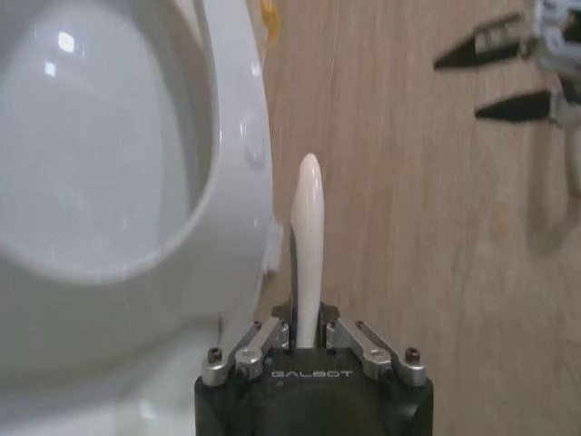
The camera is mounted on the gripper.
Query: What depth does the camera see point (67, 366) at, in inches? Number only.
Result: 9.5
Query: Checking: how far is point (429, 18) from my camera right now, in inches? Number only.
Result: 24.1
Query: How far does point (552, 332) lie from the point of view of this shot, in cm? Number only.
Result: 42.3
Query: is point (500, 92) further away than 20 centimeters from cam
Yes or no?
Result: Yes.
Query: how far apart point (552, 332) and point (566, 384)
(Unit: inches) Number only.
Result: 2.0
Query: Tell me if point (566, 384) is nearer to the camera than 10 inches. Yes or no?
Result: No.
